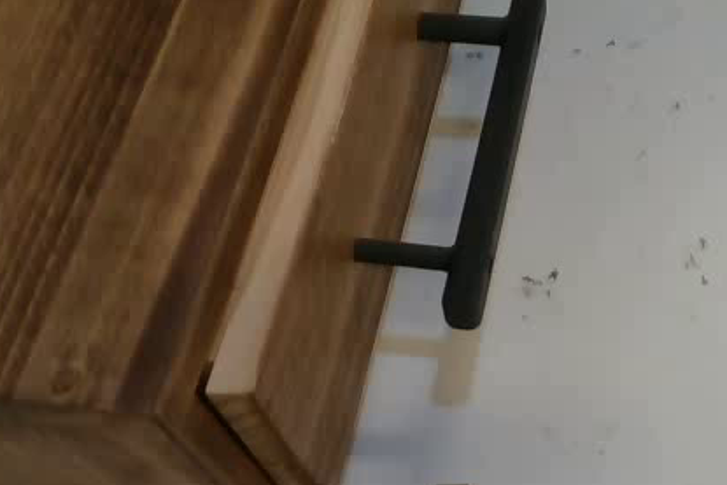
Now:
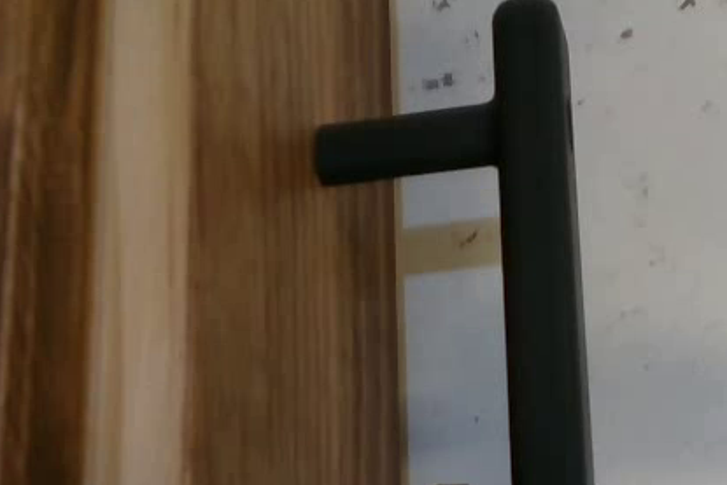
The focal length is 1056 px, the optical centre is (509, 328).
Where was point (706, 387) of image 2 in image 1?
[576, 206]
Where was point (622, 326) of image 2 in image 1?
[540, 174]
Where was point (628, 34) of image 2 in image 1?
[579, 51]
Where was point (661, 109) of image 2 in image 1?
[586, 86]
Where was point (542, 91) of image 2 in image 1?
[529, 15]
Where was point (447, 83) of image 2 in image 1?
[478, 56]
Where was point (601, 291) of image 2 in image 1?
[534, 158]
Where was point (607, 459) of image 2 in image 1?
[516, 230]
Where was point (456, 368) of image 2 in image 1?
[447, 180]
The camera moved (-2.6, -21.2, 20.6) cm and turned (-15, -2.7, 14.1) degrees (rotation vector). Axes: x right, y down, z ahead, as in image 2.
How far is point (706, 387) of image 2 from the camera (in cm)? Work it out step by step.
Same point in image 1: (576, 206)
Lens distortion: small
With the camera's turn undone = (576, 206) rotated by (15, 2.7, -14.1) degrees = (563, -108)
Shift in y = -108 − 387 = -495 px
Pixels from centre = -108 − 328 = -436 px
Depth = (focal length × move down − pixels from centre × move ahead) ÷ shift = (1056 × (-21.2) − (-436) × 20.6) ÷ (-495) = (-22387.2 − (-8981.6)) ÷ (-495) = -13405.6 ÷ (-495) = 27.1 cm
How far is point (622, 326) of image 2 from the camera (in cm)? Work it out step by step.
Same point in image 1: (540, 174)
Lens distortion: small
With the camera's turn undone = (540, 174) rotated by (15, 2.7, -14.1) degrees = (517, -134)
Shift in y = -134 − 326 = -460 px
Pixels from centre = -134 − 328 = -462 px
Depth = (focal length × move down − pixels from centre × move ahead) ÷ shift = (1056 × (-21.2) − (-462) × 20.6) ÷ (-460) = (-22387.2 − (-9517.2)) ÷ (-460) = -12870 ÷ (-460) = 28.0 cm
